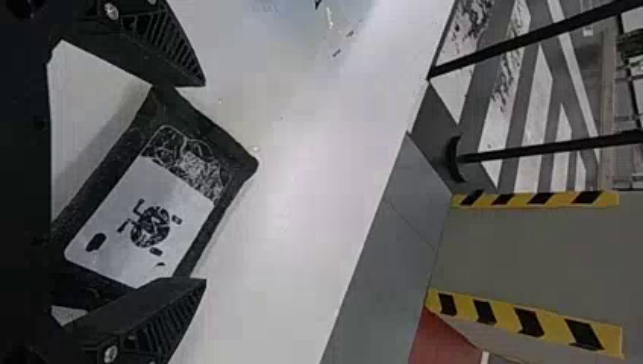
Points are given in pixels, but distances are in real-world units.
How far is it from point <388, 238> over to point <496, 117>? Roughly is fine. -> 6 ft
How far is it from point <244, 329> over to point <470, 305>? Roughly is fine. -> 5 ft
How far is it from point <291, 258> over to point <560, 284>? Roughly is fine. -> 5 ft
